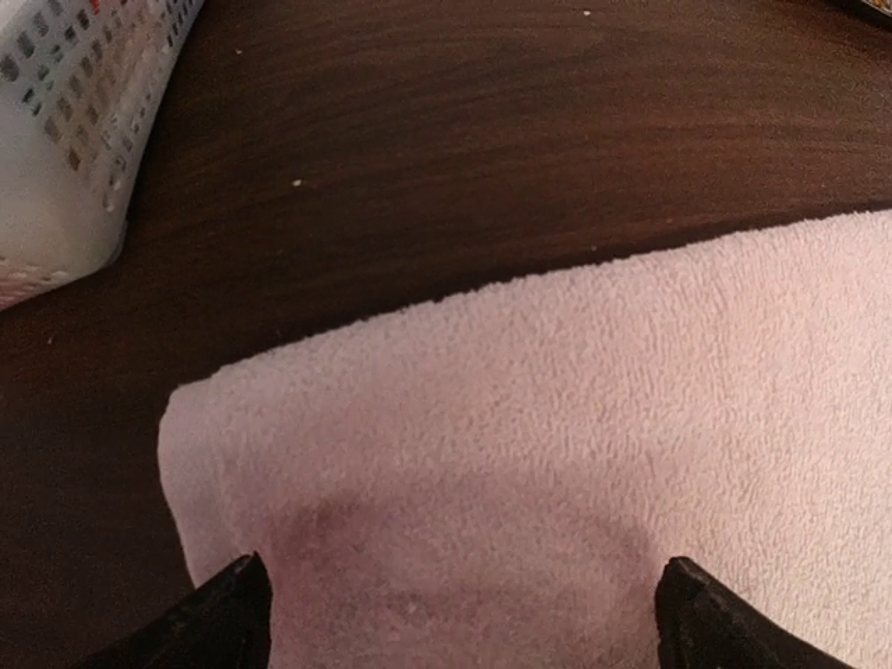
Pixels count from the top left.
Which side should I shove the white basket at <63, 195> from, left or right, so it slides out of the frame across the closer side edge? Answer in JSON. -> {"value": "right"}
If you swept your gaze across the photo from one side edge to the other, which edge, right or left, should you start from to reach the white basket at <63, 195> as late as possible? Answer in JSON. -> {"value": "right"}
